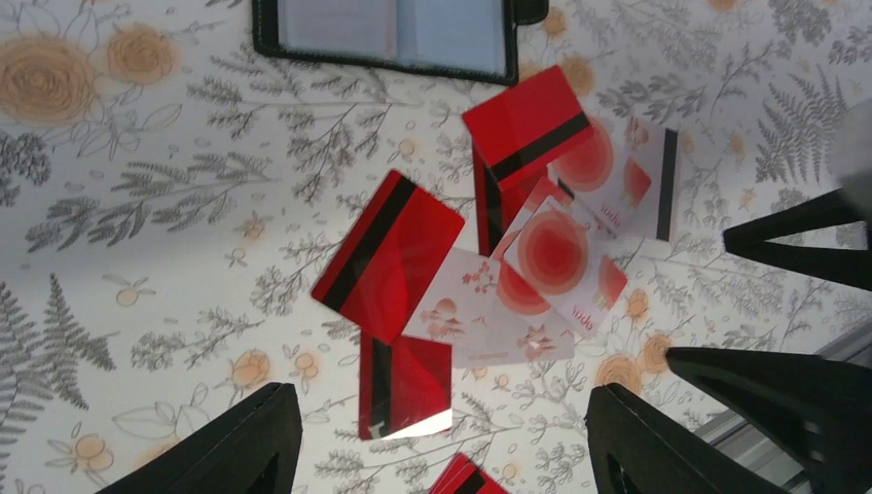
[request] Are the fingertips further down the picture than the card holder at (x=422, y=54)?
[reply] yes
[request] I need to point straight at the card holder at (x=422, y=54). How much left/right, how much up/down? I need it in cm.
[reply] 1.4 left and 6.4 up
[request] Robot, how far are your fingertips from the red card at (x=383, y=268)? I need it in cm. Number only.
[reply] 15.8
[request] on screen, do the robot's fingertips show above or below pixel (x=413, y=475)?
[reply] above
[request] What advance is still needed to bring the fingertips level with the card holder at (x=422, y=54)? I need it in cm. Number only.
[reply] 20.2
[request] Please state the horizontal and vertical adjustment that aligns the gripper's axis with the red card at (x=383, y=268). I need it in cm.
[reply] 3.4 left and 4.5 down
